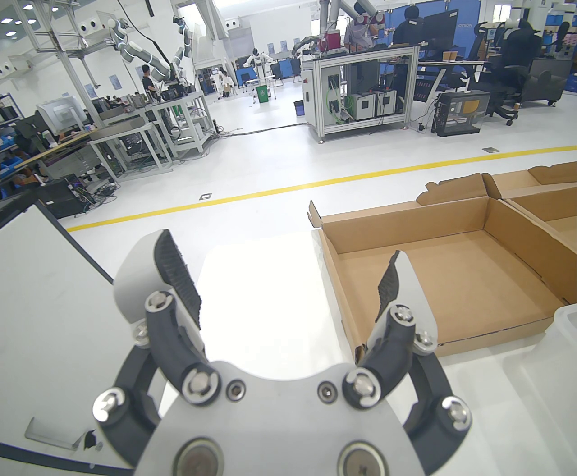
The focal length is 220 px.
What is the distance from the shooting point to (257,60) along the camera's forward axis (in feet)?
18.07

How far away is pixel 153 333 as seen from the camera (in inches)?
2.72

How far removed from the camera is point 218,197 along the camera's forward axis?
2237 millimetres

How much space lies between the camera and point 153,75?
9.194ft

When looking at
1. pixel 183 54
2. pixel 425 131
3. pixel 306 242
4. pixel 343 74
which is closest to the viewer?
pixel 306 242

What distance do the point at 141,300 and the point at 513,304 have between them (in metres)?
0.43

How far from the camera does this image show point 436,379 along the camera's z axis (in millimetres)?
70

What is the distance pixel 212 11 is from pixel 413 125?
19.548 feet

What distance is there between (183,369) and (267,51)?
7.35 metres

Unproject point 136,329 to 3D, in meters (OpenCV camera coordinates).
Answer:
(-0.054, 0.033, 0.077)

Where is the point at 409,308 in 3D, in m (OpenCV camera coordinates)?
(0.051, 0.027, 0.083)

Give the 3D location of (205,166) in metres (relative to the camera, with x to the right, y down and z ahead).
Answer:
(-1.054, -1.043, 2.991)

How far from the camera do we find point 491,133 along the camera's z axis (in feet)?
7.60

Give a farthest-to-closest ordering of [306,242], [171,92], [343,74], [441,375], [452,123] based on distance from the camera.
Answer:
[171,92], [343,74], [452,123], [306,242], [441,375]

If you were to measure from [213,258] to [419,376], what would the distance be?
44.2cm

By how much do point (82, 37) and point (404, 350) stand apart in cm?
497.6

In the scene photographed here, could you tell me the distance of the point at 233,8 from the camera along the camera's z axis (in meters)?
5.01

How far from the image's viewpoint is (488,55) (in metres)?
2.25

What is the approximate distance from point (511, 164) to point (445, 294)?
2.51 meters

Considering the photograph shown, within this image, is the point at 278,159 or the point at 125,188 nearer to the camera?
the point at 278,159

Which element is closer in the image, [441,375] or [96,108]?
[441,375]

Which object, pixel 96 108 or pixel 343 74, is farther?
pixel 96 108

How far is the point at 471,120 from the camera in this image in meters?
2.39
